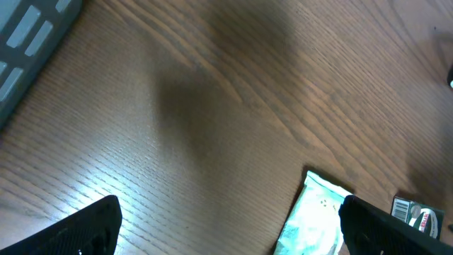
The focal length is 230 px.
<question>What vertical offset, in the gripper frame, lies between the pale green packet and the gripper's approach axis, in centimetres?</question>
<answer>13.4 down</answer>
<question>How far forward until the jaws are level with the barcode, in centimetres? Digits only.</question>
<answer>15.0</answer>
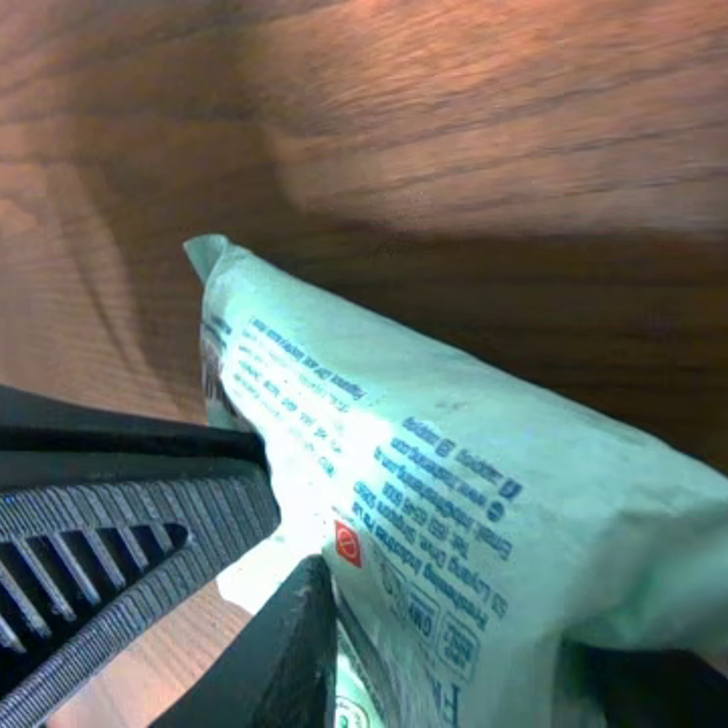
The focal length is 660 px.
<question>What vertical offset, in the gripper frame, lies between the pale green packet at (x=522, y=534) and the gripper's approach axis, in centimetres?</question>
<answer>2.7 up</answer>
